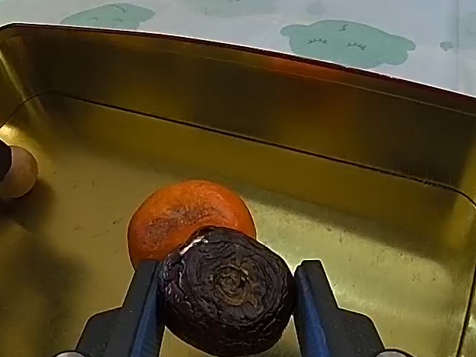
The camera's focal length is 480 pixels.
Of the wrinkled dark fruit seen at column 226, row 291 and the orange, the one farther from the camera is the orange.
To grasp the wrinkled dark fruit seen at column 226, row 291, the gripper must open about 1.3 inches.
